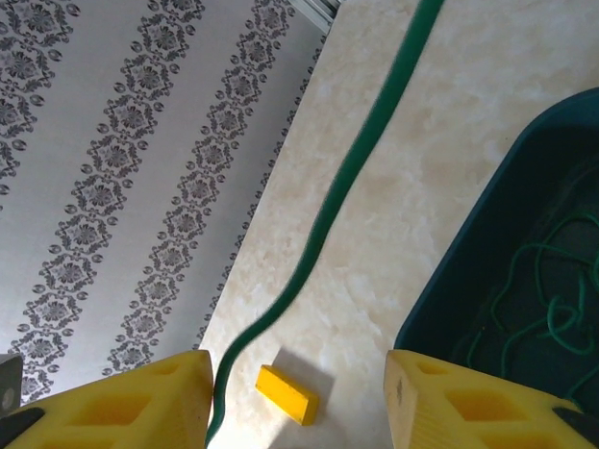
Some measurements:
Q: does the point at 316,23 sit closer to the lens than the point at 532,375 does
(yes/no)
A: No.
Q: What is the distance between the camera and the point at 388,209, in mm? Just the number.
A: 398
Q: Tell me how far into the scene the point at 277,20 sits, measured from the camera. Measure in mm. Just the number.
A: 611
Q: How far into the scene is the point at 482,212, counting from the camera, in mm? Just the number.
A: 256
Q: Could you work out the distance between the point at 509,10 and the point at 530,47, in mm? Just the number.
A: 55
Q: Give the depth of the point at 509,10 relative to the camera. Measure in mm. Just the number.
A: 360
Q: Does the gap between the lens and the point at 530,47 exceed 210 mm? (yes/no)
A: Yes.
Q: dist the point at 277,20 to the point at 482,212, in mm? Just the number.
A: 506
